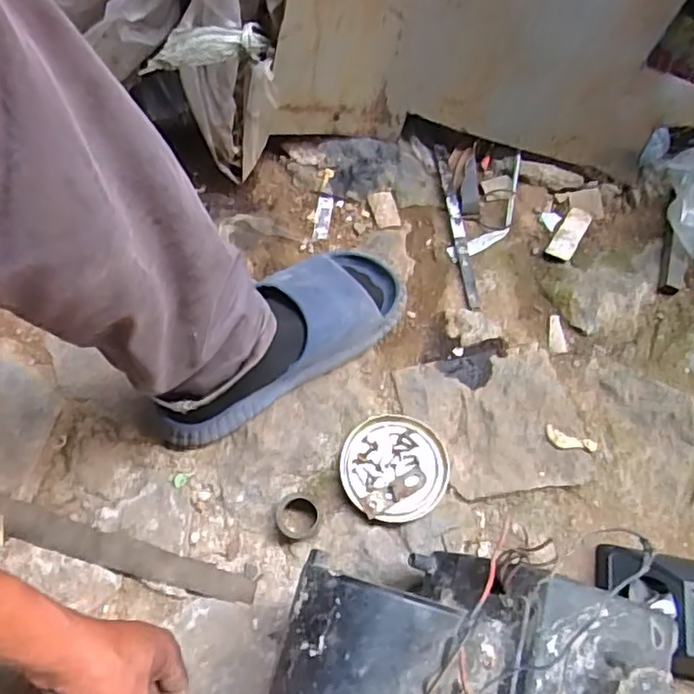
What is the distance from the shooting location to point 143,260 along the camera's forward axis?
0.364m

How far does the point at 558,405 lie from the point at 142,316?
1.458 ft

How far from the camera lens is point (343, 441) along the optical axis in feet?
2.036

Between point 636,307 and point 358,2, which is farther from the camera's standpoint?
point 636,307

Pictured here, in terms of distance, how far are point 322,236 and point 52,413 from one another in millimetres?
344

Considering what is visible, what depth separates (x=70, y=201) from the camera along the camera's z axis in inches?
11.26

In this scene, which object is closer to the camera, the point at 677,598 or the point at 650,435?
the point at 677,598

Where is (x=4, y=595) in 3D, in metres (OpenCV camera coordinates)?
(-0.204, 0.148, 0.367)

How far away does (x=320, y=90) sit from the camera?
27.07 inches

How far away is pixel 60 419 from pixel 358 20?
50.1 cm

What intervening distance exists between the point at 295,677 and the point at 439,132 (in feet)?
1.963

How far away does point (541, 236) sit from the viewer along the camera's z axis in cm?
73.0

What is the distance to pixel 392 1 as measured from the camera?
61.6cm

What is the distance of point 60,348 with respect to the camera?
635mm

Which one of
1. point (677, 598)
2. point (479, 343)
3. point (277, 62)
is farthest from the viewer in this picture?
point (479, 343)

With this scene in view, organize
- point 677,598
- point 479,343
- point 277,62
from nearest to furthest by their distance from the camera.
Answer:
point 677,598
point 277,62
point 479,343

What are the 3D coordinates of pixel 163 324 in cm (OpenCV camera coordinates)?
(-12.5, -1.5, 41.9)

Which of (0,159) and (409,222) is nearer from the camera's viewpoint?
(0,159)

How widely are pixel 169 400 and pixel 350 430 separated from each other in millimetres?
187

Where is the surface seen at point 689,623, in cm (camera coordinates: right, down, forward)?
(29.2, 23.6, 52.7)

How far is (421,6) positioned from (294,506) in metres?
0.512

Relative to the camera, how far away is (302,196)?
73.2cm

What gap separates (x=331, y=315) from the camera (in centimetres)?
59.2
